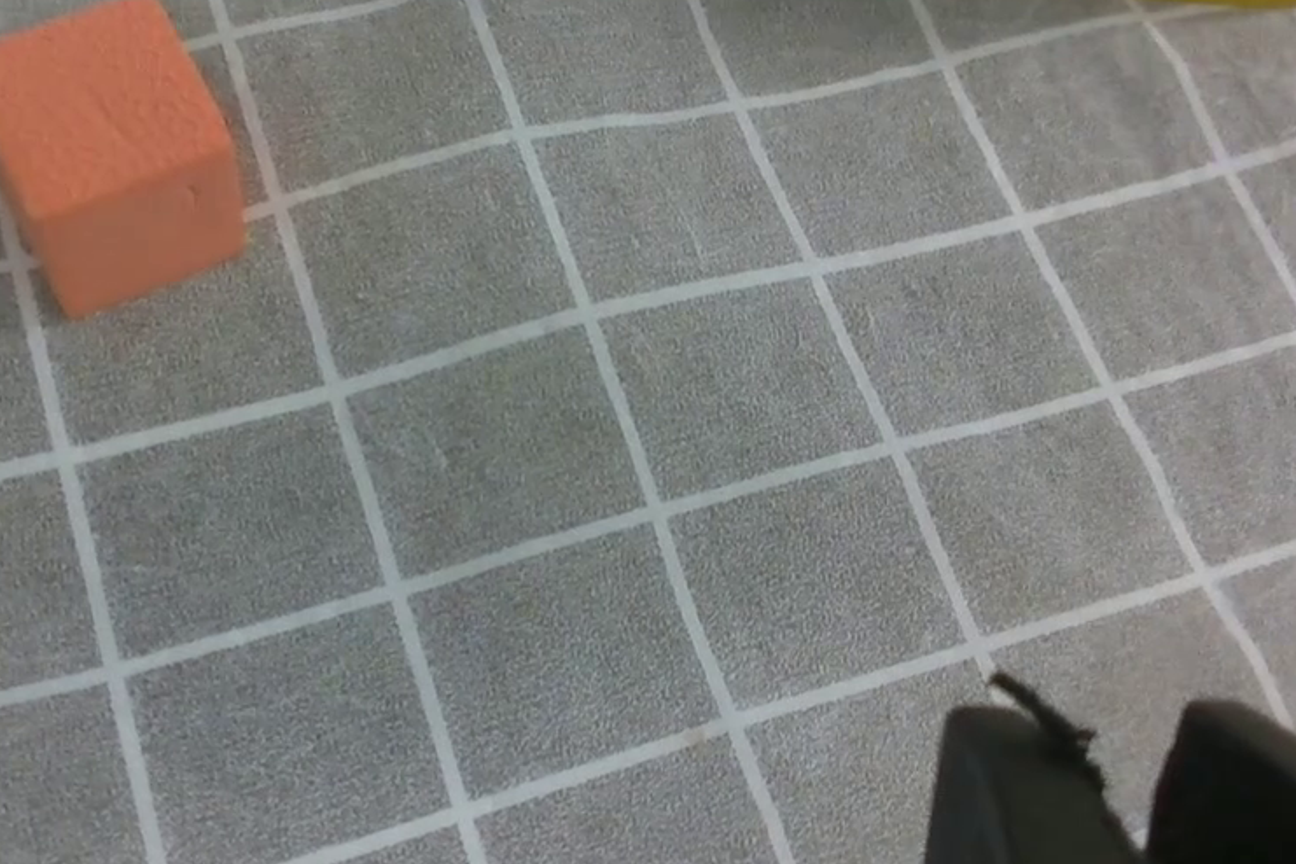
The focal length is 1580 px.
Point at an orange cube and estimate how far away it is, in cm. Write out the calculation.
Location: (100, 121)
Endpoints: (62, 18), (159, 288)
Size in the image = √((159 - 62)² + (288 - 18)²) = 287 px
Physical size ≈ 4.9 cm
Depth = focal length × physical size / size in the image = 1580 × 4.9 / 287 = 27.0 cm
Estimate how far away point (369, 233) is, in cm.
30.0
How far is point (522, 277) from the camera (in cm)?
30.0
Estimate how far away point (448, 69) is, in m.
0.317
